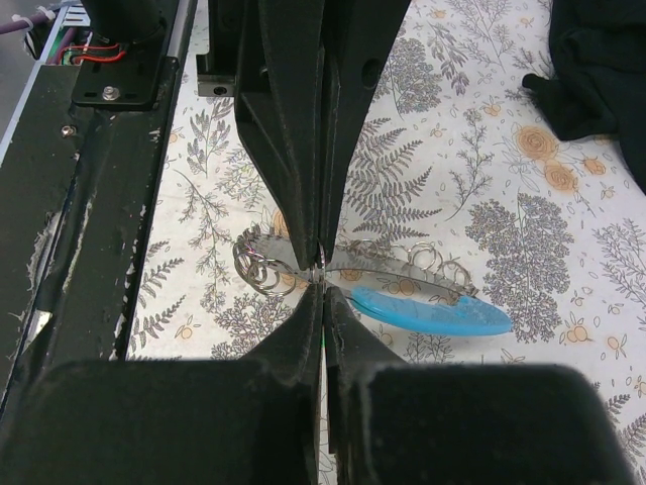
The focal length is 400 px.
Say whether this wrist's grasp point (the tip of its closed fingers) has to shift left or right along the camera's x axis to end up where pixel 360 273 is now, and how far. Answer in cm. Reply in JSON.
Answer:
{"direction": "right", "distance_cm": 2.6}

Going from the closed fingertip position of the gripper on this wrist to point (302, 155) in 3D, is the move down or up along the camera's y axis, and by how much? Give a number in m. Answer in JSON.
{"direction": "up", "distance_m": 0.052}

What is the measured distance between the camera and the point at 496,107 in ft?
1.244

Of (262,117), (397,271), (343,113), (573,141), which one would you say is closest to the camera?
(343,113)

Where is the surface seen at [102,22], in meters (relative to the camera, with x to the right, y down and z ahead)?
(-0.201, -0.201, 0.350)

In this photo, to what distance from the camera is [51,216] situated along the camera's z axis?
29.8cm

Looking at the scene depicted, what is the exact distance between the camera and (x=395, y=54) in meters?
0.403

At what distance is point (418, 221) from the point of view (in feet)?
1.047

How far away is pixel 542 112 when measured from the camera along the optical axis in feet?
1.245

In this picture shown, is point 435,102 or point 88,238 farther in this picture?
point 435,102

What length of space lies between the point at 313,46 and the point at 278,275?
0.628 feet

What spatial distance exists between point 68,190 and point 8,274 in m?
0.075

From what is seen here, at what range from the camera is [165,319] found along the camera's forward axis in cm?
27.3

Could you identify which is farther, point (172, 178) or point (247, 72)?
point (172, 178)

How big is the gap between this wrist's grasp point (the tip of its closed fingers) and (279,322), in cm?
13.6

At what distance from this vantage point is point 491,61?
407 mm

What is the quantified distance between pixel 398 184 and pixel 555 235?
13.5cm

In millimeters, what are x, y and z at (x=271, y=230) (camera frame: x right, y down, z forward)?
(-43, -13, 307)

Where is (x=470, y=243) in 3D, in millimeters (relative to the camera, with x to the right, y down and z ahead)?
(115, -3, 314)

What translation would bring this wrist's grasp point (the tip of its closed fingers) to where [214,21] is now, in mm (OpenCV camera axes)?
(-43, -107, 5)

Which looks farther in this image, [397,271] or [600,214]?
[600,214]

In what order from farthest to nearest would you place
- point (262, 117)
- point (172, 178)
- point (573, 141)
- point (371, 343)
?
point (573, 141)
point (172, 178)
point (262, 117)
point (371, 343)

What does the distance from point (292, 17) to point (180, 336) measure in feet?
0.721

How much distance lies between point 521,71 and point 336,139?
35.4cm

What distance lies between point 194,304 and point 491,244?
232 millimetres

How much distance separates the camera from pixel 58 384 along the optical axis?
0.108ft

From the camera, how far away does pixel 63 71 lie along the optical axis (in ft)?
1.182
